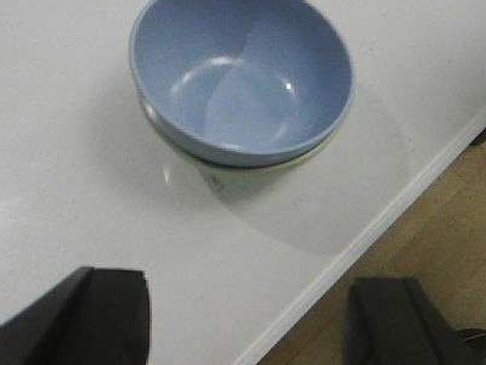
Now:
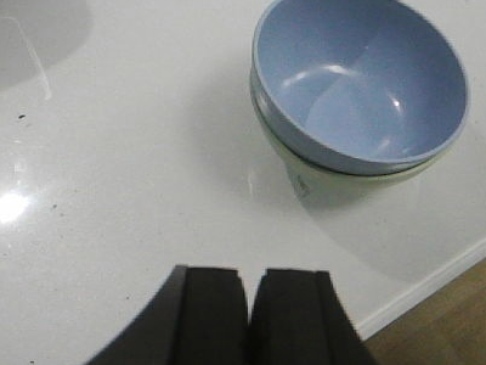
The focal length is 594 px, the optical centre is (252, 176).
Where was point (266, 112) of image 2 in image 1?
[160, 124]
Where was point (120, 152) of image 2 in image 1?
[26, 185]
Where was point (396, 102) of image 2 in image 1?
[288, 84]
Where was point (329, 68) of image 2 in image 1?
[217, 62]
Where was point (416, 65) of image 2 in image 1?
[301, 43]
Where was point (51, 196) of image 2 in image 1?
out of view
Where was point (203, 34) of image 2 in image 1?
[89, 46]
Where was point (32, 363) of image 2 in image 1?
out of view
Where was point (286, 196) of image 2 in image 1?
[201, 196]
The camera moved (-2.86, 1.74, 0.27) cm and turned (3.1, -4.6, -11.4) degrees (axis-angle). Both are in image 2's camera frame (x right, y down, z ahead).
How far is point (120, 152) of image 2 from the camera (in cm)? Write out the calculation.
Same point in image 1: (26, 185)
Lens distortion: small
Corrected for the turn = (26, 185) rotated by (-3.1, 4.6, 11.4) degrees = (78, 177)
Shift in x = 78 - 120 = -42 px
Pixels from centre = 78 - 252 = -174 px
Depth = (focal length * move right - pixels from centre * move ahead) / shift = (594 * (-2.86) - (-174) * 0.27) / (-42) = (-1698.84 - (-46.98)) / (-42) = -1651.86 / (-42) = 39.3 cm
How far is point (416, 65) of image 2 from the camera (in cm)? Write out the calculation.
Same point in image 1: (301, 43)
Lens distortion: small
Corrected for the turn = (301, 43) rotated by (-3.1, 4.6, 11.4) degrees = (371, 92)
Shift in x = 371 - 416 = -45 px
Pixels from centre = 371 - 252 = 119 px
Depth = (focal length * move right - pixels from centre * move ahead) / shift = (594 * (-2.86) - 119 * 0.27) / (-45) = (-1698.84 - 32.13) / (-45) = -1730.97 / (-45) = 38.5 cm
